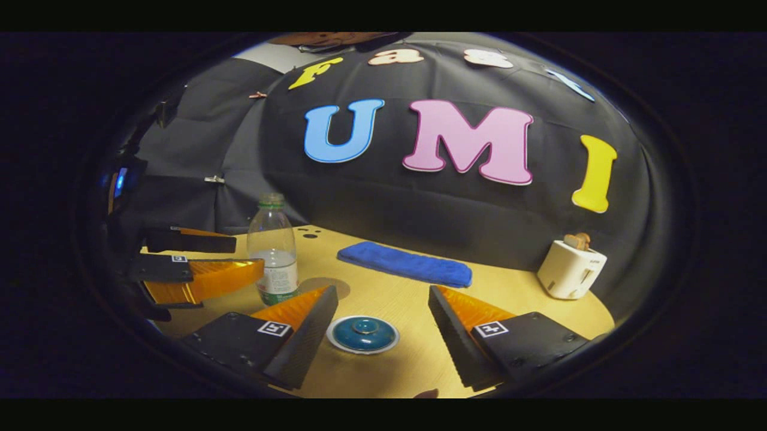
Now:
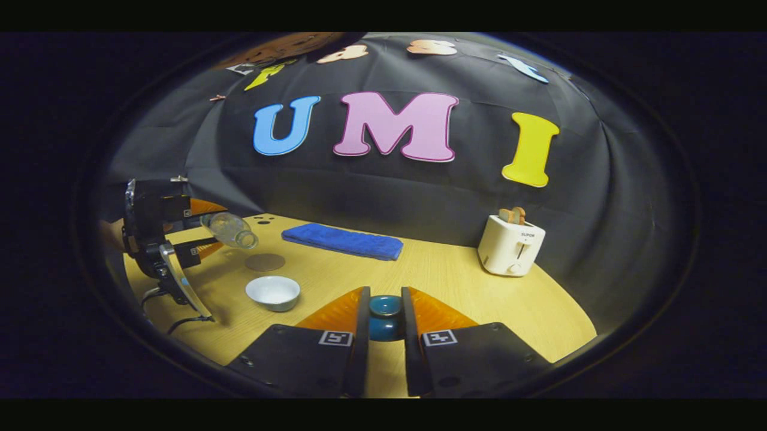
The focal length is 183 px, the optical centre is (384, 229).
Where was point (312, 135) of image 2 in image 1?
[375, 144]
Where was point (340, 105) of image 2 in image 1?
[409, 112]
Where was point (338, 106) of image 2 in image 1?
[406, 113]
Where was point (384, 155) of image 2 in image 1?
[460, 173]
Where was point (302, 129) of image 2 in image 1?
[365, 135]
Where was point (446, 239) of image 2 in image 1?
[507, 265]
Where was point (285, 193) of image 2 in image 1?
[337, 205]
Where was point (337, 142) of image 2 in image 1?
[407, 154]
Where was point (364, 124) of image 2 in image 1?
[439, 137]
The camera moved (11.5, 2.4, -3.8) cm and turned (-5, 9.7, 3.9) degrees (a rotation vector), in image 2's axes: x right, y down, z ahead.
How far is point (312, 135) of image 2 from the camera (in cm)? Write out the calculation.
Match in image 1: (375, 144)
Lens distortion: too large to triangulate
Depth: about 51.5 cm
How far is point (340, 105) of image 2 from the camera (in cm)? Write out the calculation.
Match in image 1: (409, 112)
Lens distortion: too large to triangulate
Depth: about 44.5 cm
